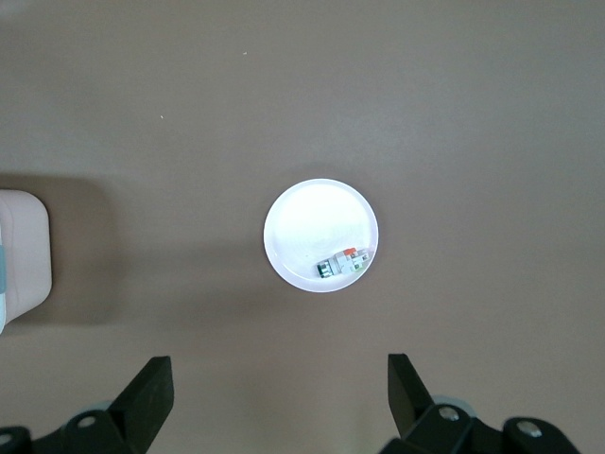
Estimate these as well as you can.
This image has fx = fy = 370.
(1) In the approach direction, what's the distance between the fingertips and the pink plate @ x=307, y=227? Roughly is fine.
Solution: 44 cm
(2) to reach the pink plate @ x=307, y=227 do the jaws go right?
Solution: yes
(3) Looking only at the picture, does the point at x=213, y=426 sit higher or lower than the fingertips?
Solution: lower
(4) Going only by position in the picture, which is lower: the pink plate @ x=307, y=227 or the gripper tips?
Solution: the gripper tips
